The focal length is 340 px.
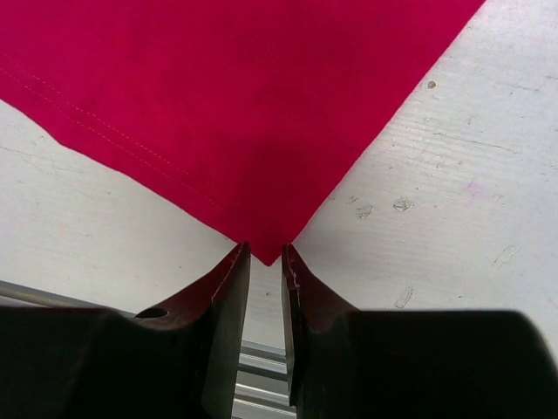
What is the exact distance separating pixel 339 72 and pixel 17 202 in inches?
6.91

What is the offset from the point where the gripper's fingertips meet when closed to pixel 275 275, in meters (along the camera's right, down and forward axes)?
(0.005, 0.014, 0.024)

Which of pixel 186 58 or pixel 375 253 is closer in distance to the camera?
pixel 186 58

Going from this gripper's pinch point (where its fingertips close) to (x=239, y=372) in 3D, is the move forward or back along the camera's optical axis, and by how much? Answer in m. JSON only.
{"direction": "forward", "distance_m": 0.073}

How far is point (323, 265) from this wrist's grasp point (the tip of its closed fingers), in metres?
0.033

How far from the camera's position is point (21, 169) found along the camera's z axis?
0.549ft

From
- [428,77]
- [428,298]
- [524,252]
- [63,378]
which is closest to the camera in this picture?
[63,378]

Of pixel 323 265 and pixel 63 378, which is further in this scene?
pixel 323 265

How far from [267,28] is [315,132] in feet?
0.132

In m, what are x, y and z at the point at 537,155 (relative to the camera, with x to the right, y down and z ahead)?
(0.095, -0.022, 0.125)

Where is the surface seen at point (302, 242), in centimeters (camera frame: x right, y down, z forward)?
(1.1, 1.3, 16.1)

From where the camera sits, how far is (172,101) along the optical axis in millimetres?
136

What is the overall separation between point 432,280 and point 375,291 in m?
0.027

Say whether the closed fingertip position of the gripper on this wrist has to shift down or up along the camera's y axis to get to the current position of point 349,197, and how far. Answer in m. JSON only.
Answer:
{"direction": "up", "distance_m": 0.024}

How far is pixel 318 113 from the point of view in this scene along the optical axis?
0.424ft

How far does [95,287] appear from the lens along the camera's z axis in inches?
7.89

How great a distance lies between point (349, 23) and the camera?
4.44 inches

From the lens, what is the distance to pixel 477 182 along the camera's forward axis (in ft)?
0.438

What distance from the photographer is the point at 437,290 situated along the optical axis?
161 mm

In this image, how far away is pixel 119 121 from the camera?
0.468 feet

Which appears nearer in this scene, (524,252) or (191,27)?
(191,27)

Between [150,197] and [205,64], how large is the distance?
6.9 cm

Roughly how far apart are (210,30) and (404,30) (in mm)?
67

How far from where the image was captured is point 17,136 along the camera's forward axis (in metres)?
0.159

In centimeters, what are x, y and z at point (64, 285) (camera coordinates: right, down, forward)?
(-13.0, 4.3, 20.5)

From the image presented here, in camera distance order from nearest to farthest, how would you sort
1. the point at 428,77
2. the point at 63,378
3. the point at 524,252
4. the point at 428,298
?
the point at 63,378 → the point at 428,77 → the point at 524,252 → the point at 428,298

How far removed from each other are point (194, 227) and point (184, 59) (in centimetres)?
7.6
